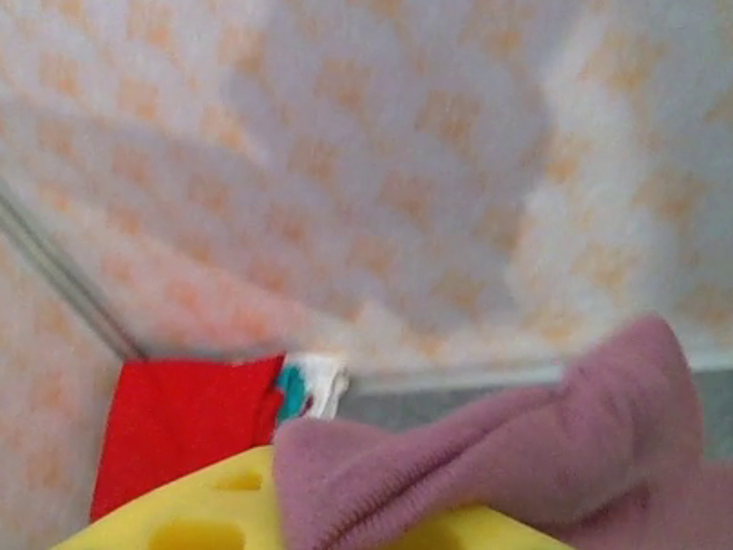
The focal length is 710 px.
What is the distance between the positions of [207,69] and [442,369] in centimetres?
40.9

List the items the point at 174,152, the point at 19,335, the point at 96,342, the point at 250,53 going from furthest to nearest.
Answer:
the point at 96,342
the point at 19,335
the point at 174,152
the point at 250,53

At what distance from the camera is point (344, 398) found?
841 mm

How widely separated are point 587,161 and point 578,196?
0.036m

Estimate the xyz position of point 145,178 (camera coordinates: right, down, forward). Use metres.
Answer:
(-0.243, -0.106, 0.756)

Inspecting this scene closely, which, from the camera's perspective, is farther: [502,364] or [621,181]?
[502,364]

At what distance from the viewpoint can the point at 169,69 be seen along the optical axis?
644mm

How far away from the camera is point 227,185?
0.728 m

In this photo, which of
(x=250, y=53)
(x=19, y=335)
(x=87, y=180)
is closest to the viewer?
(x=250, y=53)

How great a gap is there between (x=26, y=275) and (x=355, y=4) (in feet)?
1.907

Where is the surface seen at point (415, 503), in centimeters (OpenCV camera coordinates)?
(0.5, 2.3, 7.6)

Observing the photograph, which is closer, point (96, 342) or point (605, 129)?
point (605, 129)

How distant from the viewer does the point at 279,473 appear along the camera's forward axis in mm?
82

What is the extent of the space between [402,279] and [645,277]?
229mm

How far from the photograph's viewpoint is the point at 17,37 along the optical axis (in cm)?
66.9

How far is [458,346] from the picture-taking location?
784 mm

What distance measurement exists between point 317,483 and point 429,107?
21.30 inches

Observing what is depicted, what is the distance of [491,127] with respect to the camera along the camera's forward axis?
0.588 m

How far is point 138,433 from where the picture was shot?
857 mm

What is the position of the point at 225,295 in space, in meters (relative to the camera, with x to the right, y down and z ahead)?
(-0.173, 0.025, 0.857)

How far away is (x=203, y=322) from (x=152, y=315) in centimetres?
7.9

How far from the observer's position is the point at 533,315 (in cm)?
71.9
